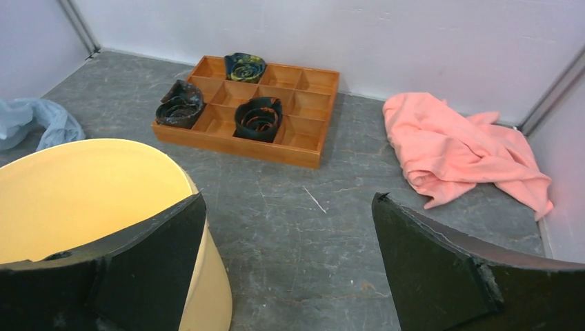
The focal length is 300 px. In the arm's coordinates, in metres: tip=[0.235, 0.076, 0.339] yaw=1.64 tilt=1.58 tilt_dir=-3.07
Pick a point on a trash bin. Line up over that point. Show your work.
Trash bin: at (86, 187)
Where the gripper would land: below the picture
Error right in the picture ≈ -0.226 m
Error up in the picture ≈ 0.106 m
Picture right, in the arm's axes = (cos(yaw), sin(yaw)) = (cos(1.64), sin(1.64)) = (-0.069, 0.998)
Picture up, in the arm's axes = (-sin(yaw), cos(yaw)) = (-0.998, -0.069)
Move = error right × picture right + error up × picture up = -0.226 × (-0.069, 0.998) + 0.106 × (-0.998, -0.069) = (-0.090, -0.233) m
Goal = tip + move = (0.235, 0.076) + (-0.090, -0.233) = (0.145, -0.157) m
Distance to move = √((-0.090)² + (-0.233)²) = 0.250 m
Lined up before the move (within 0.02 m)? 0.250 ≥ 0.02, so no
